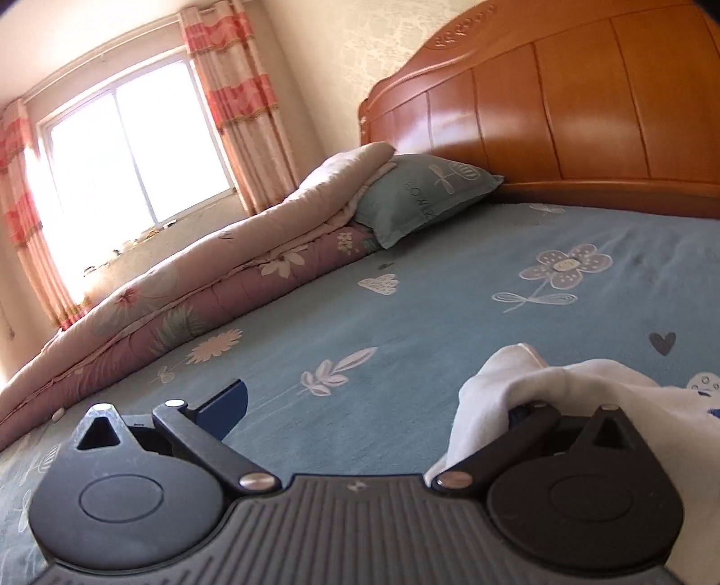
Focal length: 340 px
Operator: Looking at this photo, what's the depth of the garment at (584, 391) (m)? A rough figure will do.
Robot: 0.09 m.
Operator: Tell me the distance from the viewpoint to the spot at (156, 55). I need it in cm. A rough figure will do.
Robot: 173 cm.
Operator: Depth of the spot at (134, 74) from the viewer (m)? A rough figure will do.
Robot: 1.75 m.
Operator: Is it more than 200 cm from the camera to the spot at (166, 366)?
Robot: No.
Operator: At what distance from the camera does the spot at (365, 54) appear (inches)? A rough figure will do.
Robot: 51 in.
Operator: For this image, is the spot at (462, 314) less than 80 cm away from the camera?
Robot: Yes.
